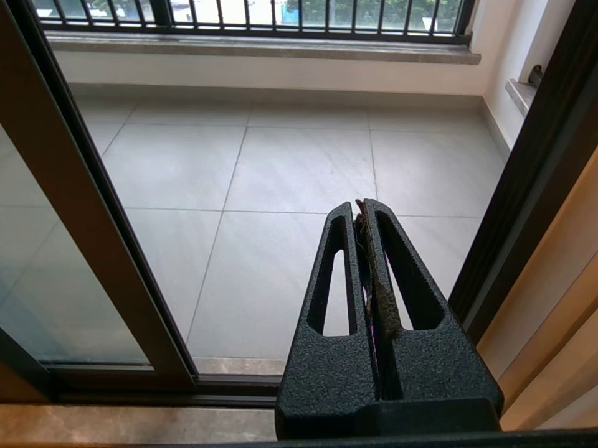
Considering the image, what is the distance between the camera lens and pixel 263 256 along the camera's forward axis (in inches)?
55.53

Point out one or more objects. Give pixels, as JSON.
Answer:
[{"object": "door jamb", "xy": [550, 162]}]

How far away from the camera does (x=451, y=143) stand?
1797mm

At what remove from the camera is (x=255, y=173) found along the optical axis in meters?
1.679

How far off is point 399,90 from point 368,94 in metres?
0.154

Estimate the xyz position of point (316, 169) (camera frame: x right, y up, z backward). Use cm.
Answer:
(7.9, 23.0, -168.9)

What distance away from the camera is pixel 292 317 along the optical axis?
1250mm

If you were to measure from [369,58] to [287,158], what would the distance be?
0.615 m

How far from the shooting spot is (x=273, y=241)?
1449mm

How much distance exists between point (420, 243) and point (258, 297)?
61.1cm

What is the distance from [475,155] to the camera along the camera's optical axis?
174.6cm

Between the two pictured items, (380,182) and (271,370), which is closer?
(271,370)

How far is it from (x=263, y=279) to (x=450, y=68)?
1332 millimetres

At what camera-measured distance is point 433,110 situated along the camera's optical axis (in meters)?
1.961

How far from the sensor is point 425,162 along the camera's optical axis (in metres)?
1.711

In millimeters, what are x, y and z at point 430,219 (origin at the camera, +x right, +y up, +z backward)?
(508, 18, -1505)
